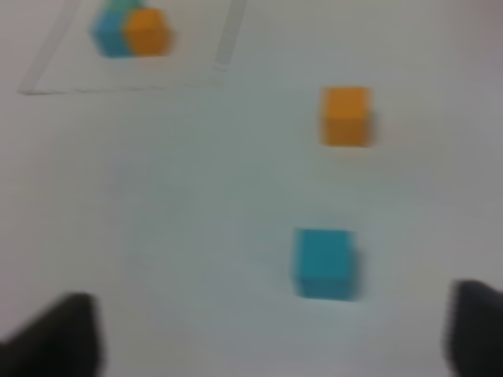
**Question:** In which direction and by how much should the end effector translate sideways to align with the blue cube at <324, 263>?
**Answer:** 2 inches right.

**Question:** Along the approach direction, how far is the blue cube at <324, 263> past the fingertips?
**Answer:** 8 inches.

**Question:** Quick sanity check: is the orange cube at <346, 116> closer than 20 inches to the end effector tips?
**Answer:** Yes.

